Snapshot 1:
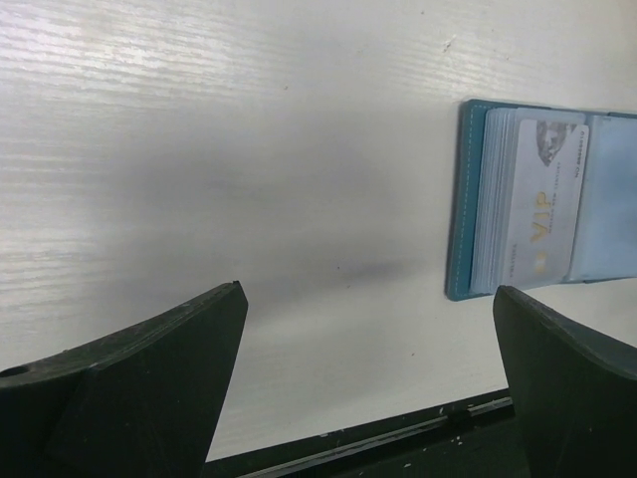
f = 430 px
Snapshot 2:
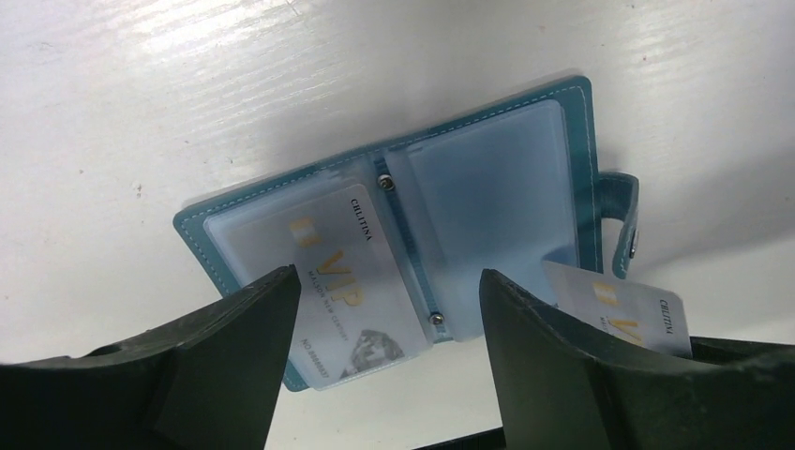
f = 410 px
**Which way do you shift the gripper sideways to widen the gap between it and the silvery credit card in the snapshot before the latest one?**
left

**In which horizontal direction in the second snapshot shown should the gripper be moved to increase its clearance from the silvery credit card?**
left

